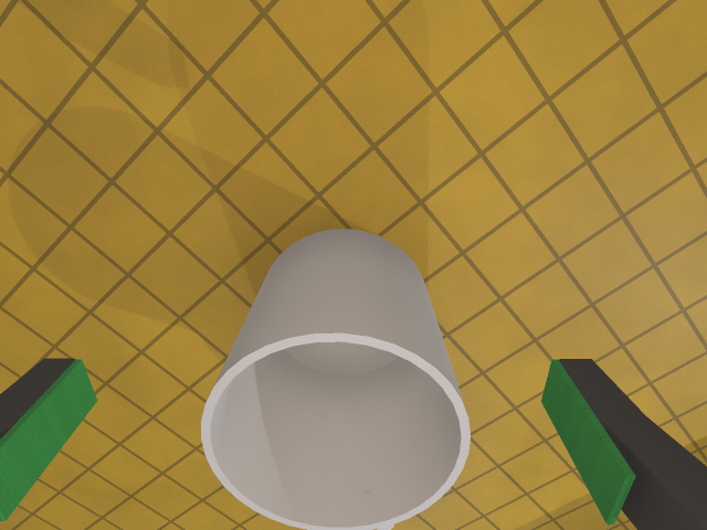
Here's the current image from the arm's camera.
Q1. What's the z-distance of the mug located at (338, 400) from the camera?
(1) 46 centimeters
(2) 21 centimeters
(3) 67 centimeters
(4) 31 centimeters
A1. (2) 21 centimeters

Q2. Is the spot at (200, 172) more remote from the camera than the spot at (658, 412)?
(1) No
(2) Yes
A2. (1) No

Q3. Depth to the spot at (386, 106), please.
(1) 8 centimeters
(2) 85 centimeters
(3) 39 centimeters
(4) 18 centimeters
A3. (4) 18 centimeters

